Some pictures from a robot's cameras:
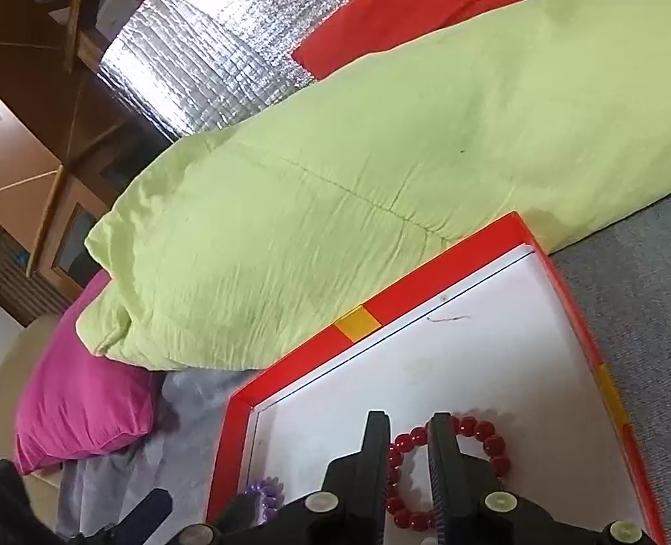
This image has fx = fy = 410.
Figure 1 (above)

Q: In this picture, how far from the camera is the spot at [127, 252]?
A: 40.2 centimetres.
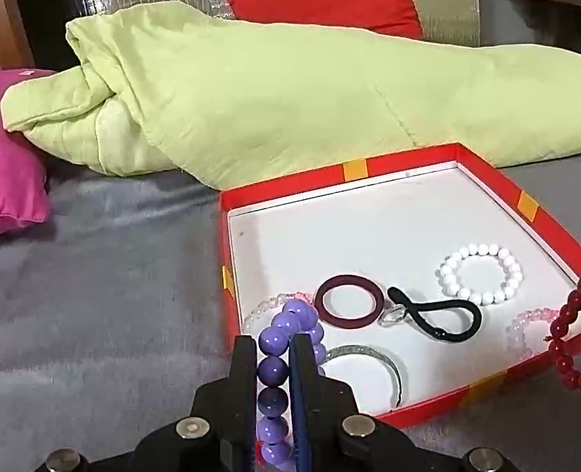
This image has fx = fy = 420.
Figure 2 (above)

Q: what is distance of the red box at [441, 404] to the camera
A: 20.5 centimetres.
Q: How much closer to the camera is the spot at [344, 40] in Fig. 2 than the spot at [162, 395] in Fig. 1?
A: 8.9 centimetres.
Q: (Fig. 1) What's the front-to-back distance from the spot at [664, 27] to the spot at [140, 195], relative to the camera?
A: 30.9 centimetres.
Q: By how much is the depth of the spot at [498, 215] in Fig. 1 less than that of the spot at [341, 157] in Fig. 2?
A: 21.4 centimetres.
